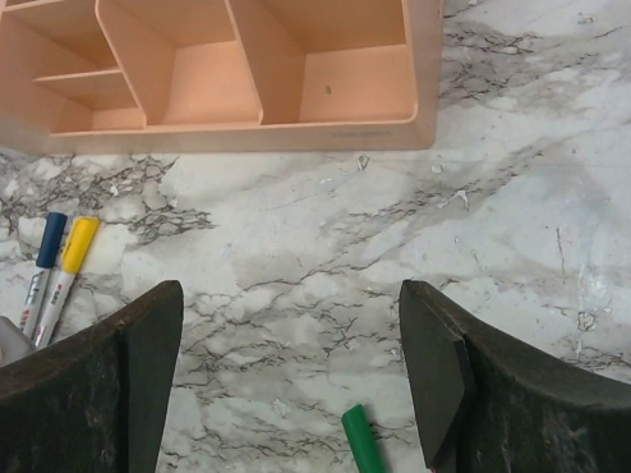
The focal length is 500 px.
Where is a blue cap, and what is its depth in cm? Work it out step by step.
Pixel: (54, 226)
Opposite edges: (44, 267), (58, 212)
Span in pixels = √((58 - 44)² + (267 - 212)²) = 57 px
Actual span ≈ 4.1 cm
Depth = focal length · actual span / span in pixels = 500 · 4.1 / 57 = 36.0 cm
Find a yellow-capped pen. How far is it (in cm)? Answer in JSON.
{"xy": [86, 226], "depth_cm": 35.0}
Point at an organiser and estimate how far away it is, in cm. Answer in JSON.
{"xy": [74, 35], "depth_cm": 31.3}
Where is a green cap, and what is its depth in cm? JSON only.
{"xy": [355, 423], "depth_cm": 25.2}
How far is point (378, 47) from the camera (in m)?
0.287
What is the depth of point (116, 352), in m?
0.097
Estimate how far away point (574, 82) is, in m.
0.244
